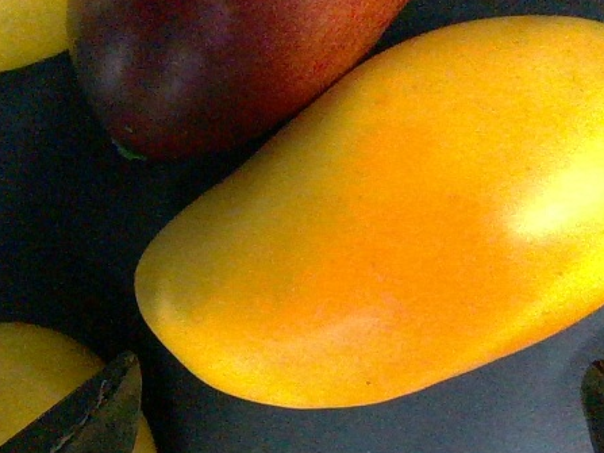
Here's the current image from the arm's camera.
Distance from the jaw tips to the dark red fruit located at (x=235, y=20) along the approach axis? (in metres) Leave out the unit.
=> 0.018
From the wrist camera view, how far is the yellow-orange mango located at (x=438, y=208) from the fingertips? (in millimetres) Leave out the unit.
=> 35
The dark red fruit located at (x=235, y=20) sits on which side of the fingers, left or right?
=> left
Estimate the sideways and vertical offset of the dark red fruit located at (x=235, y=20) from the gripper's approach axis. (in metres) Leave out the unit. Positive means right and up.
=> -0.021, 0.059
